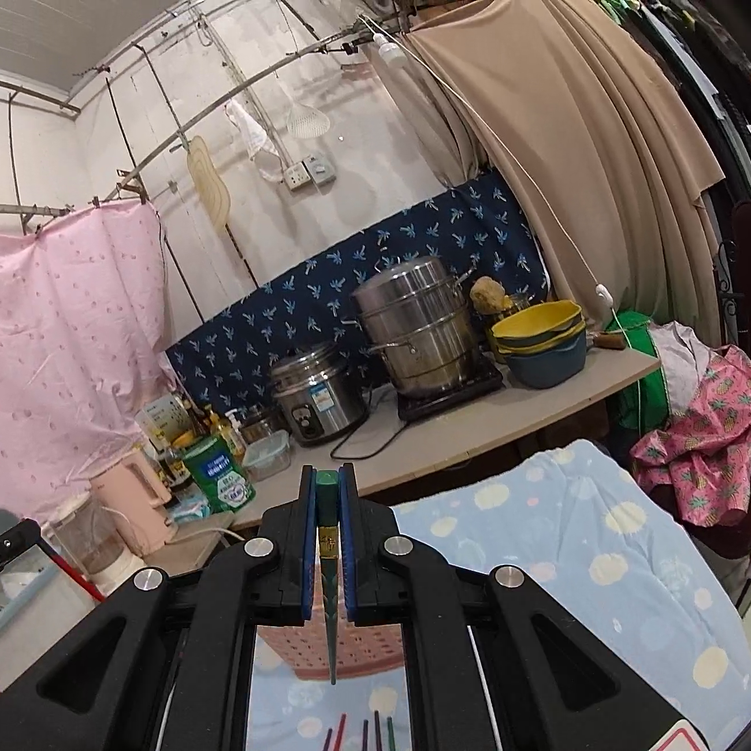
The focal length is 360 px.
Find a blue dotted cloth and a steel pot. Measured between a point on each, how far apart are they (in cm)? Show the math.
Blue dotted cloth: pixel (568, 517), depth ~ 38.6 cm
Steel pot: pixel (315, 389), depth ~ 99.1 cm
Difference across the image ~ 40.5 cm
Depth difference = 99.1 - 38.6 = 60.5 cm
Distance = sqrt(difference across the image**2 + depth difference**2) = sqrt(40.5**2 + 60.5**2) = 72.8 cm
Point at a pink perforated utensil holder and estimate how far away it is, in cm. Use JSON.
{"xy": [370, 650], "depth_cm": 30.3}
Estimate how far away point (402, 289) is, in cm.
79.0
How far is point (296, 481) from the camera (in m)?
0.886
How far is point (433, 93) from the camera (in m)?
0.846
